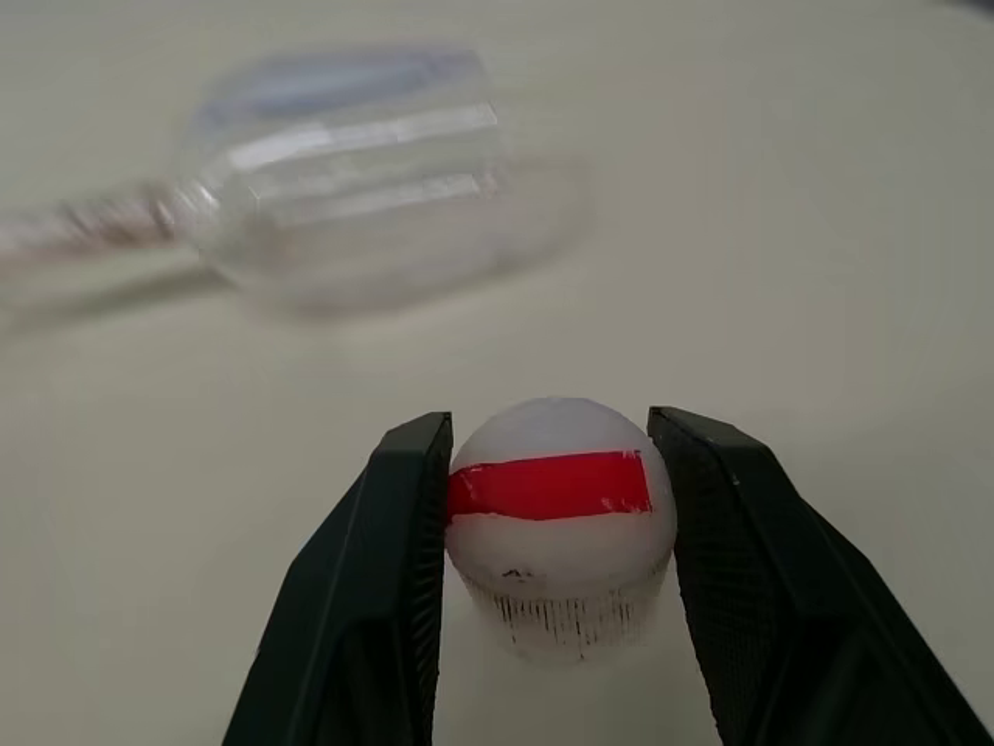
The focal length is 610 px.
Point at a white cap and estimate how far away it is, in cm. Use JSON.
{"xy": [559, 521], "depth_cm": 7.4}
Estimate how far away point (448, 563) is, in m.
0.112
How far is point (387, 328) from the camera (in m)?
0.176
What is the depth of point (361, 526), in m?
0.066
